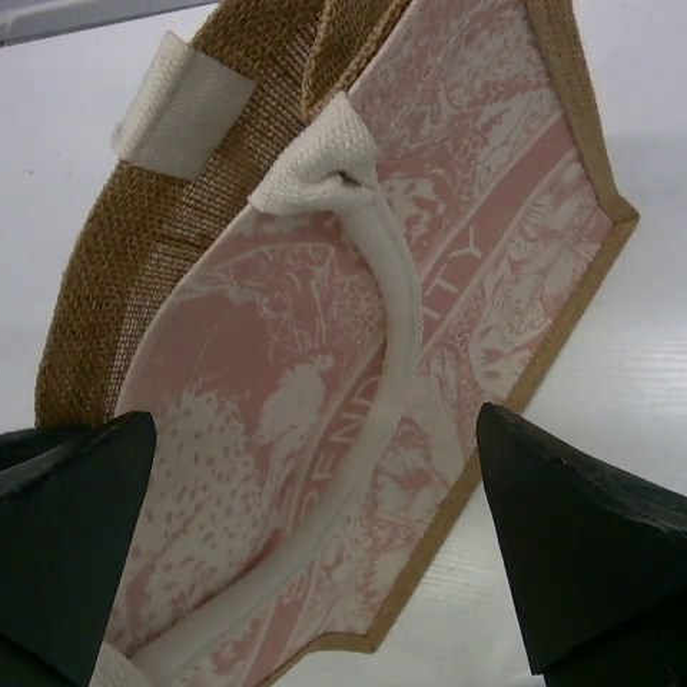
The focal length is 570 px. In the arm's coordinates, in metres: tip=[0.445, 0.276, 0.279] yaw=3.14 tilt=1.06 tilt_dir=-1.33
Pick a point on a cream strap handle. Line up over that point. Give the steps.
Cream strap handle: at (324, 172)
Going straight down, the gripper lands at: (469, 421)
Offset right in the image ≈ 0.009 m, after correcting for the viewing angle (in raw pixels, the point is left of the landing spot)
Offset up in the image ≈ 0.062 m
Image right, in the arm's axes = (cos(yaw), sin(yaw)) = (cos(3.14), sin(3.14)) = (-1.000, 0.002)
Image up, in the arm's axes = (-sin(yaw), cos(yaw)) = (-0.002, -1.000)
Move = offset right · image right + offset up · image up = 0.009 · (-1.000, 0.002) + 0.062 · (-0.002, -1.000) = (-0.009, -0.062) m
Target = tip + move = (0.445, 0.276) + (-0.009, -0.062) = (0.436, 0.214) m
Distance to move = √((-0.009)² + (-0.062)²) = 0.063 m
Lined up before the move (within 0.02 m)? 0.063 ≥ 0.02, so no
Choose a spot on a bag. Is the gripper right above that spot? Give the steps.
Bag: at (358, 222)
Going straight down, the gripper lands at: (469, 421)
Offset right in the image ≈ 0.008 m, after correcting for the viewing angle (in raw pixels, the point is left of the landing spot)
Offset up in the image ≈ 0.058 m
Image right, in the arm's axes = (cos(yaw), sin(yaw)) = (cos(3.14), sin(3.14)) = (-1.000, 0.002)
Image up, in the arm's axes = (-sin(yaw), cos(yaw)) = (-0.002, -1.000)
Move = offset right · image right + offset up · image up = 0.008 · (-1.000, 0.002) + 0.058 · (-0.002, -1.000) = (-0.008, -0.058) m
Target = tip + move = (0.445, 0.276) + (-0.008, -0.058) = (0.437, 0.218) m
Distance to move = √((-0.008)² + (-0.058)²) = 0.059 m
Lined up (within 0.02 m)? 0.059 ≥ 0.02, so no
